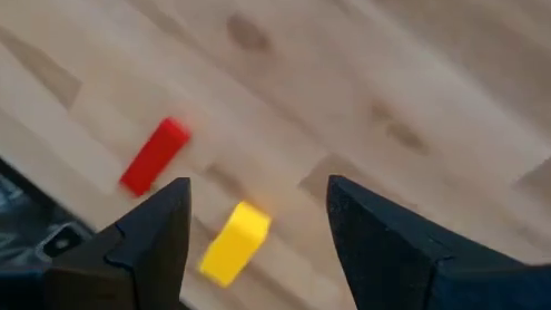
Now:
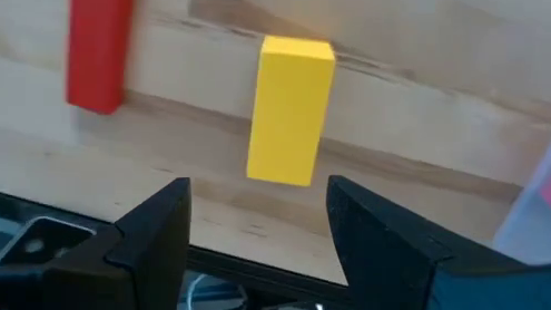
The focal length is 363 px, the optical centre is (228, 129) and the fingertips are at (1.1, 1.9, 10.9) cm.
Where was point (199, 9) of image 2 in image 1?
[212, 173]
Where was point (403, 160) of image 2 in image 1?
[280, 286]
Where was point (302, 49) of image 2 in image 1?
[250, 226]
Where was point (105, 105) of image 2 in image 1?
[140, 193]
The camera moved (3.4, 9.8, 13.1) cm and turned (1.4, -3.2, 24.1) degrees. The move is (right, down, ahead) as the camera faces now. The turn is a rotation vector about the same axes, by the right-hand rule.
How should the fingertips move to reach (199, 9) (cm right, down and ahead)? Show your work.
Match in image 1: (212, 173)
Lens distortion: small
With the camera's turn undone = (212, 173) rotated by (-1.4, 3.2, -24.1) degrees = (253, 180)
Shift in y = 180 − 9 = 171 px
Pixels from centre = 180 − 129 = 51 px
Depth = (focal length × move down − pixels from centre × move ahead) / shift = (363 × 9.8 − 51 × 13.1) / 171 = (3557.4 − 668.1) / 171 = 2889.3 / 171 = 16.9 cm
Right of the camera = (x − centre x) × depth / focal length = (199 − 228) × 16.9 / 363 = -1.4 cm
Down from the camera = (y − centre y) × depth / focal length = (9 − 129) × 16.9 / 363 = -5.6 cm
From the fingertips = (right, down, depth) − fingertips = (-1.4, -5.6, 16.9) − (1.1, 1.9, 10.9) = (-2.5, -7.5, 6.0) cm
Is that point where the fingertips would close? no
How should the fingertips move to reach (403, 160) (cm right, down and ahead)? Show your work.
Match in image 1: (280, 286)
Lens distortion: small
With the camera's turn undone = (280, 286) rotated by (-1.4, 3.2, -24.1) degrees = (364, 259)
Shift in y = 259 − 160 = 99 px
Pixels from centre = 259 − 129 = 130 px
Depth = (focal length × move down − pixels from centre × move ahead) / shift = (363 × 9.8 − 130 × 13.1) / 99 = (3557.4 − 1703) / 99 = 1854.4 / 99 = 18.7 cm
Right of the camera = (x − centre x) × depth / focal length = (403 − 228) × 18.7 / 363 = 9.0 cm
Down from the camera = (y − centre y) × depth / focal length = (160 − 129) × 18.7 / 363 = 1.6 cm
From the fingertips = (right, down, depth) − fingertips = (9.0, 1.6, 18.7) − (1.1, 1.9, 10.9) = (7.9, -0.3, 7.8) cm
Is that point where the fingertips would close? no
